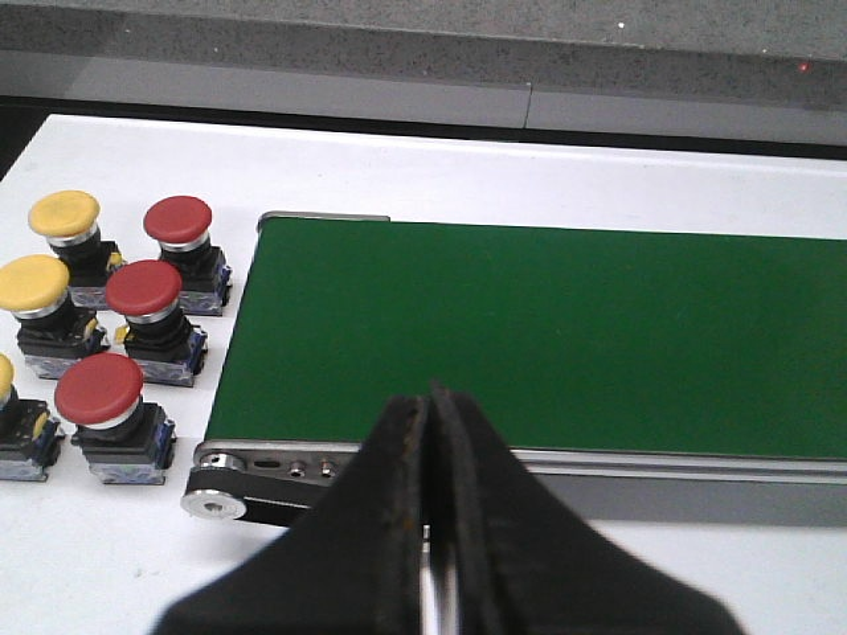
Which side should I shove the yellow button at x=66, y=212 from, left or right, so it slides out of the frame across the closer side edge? right
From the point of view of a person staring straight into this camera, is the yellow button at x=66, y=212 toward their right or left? right
